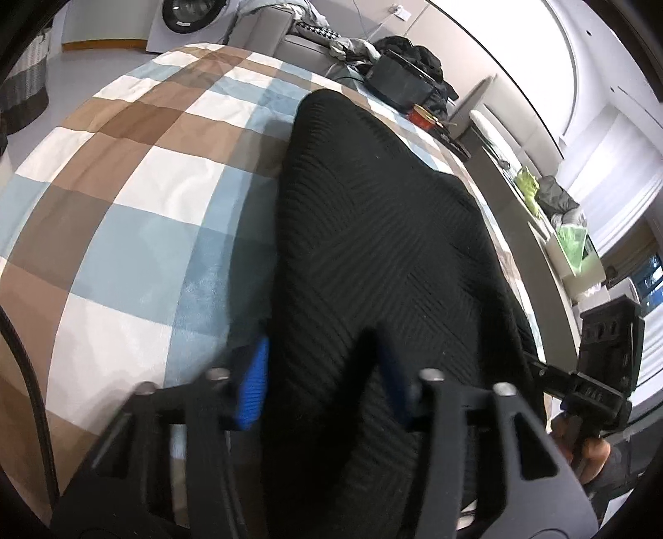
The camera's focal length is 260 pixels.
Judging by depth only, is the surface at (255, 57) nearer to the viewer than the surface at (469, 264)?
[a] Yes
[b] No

[b]

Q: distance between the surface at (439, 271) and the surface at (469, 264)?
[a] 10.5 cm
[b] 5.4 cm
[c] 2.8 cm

[b]

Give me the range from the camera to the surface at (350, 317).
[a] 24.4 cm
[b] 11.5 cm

[b]

